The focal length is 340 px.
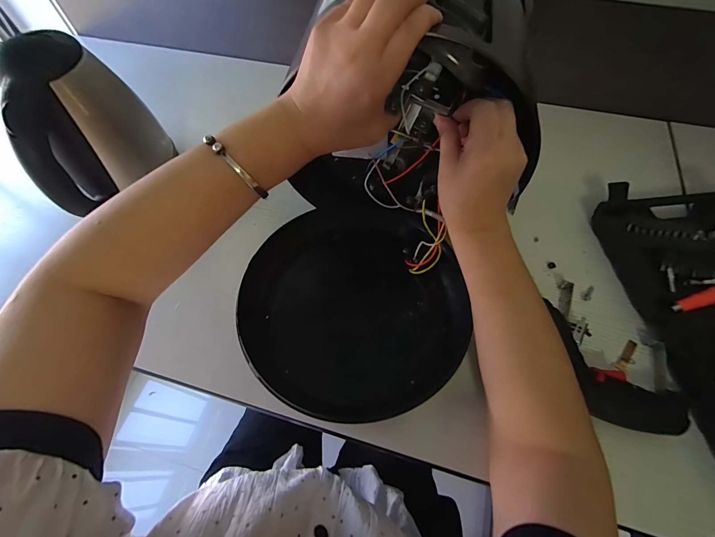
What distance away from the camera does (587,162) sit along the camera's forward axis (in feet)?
1.707

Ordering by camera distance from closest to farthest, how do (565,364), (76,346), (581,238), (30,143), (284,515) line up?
(76,346), (284,515), (565,364), (30,143), (581,238)

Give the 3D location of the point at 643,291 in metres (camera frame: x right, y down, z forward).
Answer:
(0.340, 0.027, 0.403)

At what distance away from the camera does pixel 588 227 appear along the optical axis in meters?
0.458

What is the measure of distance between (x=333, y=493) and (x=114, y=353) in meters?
0.215

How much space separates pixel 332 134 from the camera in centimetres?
26.6

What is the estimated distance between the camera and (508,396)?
294mm

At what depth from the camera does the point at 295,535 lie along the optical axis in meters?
0.254

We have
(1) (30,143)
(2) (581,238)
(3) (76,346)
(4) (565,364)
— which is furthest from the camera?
(2) (581,238)

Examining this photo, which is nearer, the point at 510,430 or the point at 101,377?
the point at 101,377

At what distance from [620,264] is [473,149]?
0.305m

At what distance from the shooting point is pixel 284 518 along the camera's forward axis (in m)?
0.251

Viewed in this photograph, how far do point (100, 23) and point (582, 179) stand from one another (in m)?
0.989

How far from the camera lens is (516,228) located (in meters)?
0.459

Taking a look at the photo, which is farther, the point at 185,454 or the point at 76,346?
the point at 185,454

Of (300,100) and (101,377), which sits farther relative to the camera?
(300,100)

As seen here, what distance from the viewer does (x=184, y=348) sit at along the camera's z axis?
508mm

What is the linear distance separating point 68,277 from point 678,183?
2.397 feet

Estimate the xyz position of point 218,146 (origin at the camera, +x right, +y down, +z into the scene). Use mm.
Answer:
(-103, -91, 254)

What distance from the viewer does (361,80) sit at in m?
0.233

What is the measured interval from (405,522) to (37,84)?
66.1 centimetres

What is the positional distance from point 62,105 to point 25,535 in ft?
1.349

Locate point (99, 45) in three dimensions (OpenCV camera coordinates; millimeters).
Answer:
(-575, -496, 758)
